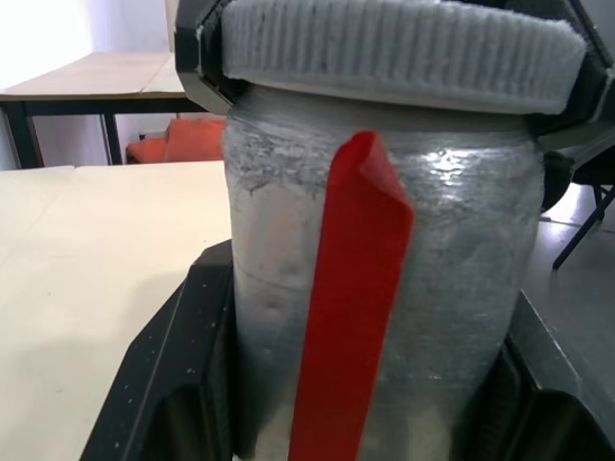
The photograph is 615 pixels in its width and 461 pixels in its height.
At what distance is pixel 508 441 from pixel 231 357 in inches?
1.60

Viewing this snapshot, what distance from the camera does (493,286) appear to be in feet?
0.194

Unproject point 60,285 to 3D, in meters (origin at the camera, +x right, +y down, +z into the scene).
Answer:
(-0.213, 0.047, 0.376)

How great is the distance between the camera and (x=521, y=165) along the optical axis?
6.1 centimetres

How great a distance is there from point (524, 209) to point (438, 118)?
0.018 meters

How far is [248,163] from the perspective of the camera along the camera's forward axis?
2.40 inches

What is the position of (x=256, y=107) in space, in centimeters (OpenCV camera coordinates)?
(-0.7, -1.7, 6.2)

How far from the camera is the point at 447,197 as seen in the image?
0.057 meters

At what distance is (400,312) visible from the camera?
0.057 meters

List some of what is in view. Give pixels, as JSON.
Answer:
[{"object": "jar", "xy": [378, 292]}]

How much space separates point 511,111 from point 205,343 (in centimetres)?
5.0

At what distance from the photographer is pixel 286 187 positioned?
5.9 cm

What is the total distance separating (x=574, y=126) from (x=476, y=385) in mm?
39

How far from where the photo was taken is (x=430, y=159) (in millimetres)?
58

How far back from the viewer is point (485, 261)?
0.191 feet
